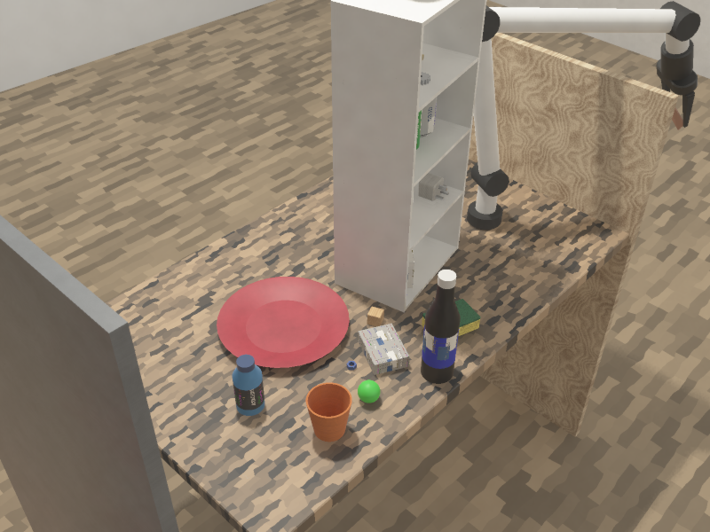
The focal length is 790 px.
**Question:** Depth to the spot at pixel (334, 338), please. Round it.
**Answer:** 149 cm

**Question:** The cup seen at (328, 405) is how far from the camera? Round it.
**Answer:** 134 cm

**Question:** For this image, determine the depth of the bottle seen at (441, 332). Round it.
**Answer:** 134 cm

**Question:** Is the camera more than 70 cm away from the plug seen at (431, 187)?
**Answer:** Yes

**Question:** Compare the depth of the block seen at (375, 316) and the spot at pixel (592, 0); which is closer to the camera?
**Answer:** The block seen at (375, 316)

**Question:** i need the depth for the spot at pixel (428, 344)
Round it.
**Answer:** 137 cm

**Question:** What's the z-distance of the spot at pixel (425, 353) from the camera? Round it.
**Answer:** 139 cm

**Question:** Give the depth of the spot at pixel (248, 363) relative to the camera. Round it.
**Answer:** 131 cm

